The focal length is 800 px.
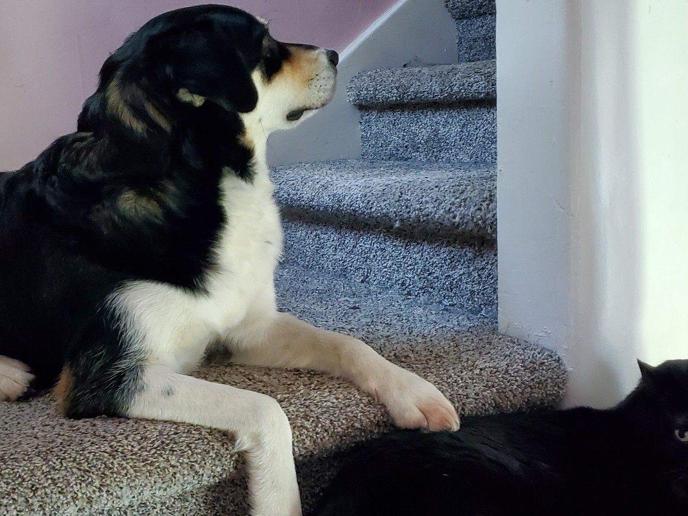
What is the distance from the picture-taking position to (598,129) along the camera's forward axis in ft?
3.46

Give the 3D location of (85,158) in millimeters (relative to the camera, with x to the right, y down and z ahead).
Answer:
(-339, -129, 1050)

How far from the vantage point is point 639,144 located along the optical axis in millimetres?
1071

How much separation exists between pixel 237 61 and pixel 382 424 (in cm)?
51

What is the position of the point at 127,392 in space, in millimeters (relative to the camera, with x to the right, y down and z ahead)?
(-257, 160, 938)

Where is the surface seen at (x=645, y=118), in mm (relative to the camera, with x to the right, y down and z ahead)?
(393, -181, 1071)

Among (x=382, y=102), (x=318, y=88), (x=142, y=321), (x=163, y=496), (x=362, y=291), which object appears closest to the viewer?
(x=163, y=496)

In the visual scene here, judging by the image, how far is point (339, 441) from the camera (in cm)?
96

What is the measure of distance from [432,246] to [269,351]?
433 mm

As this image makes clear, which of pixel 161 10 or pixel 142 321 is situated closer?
pixel 142 321

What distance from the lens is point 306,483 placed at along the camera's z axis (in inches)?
38.9

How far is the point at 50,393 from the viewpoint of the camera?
1082mm

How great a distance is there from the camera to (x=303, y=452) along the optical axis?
937mm

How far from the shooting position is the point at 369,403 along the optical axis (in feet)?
3.27

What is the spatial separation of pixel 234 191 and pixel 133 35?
25cm

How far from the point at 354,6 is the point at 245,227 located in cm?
122

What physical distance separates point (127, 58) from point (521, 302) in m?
0.65

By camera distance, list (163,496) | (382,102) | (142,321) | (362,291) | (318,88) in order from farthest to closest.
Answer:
(382,102)
(362,291)
(318,88)
(142,321)
(163,496)

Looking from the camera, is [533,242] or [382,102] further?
[382,102]

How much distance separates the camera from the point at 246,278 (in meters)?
1.10

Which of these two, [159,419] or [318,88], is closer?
[159,419]

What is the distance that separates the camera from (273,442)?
2.85 ft

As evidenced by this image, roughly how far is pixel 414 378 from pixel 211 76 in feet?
1.52
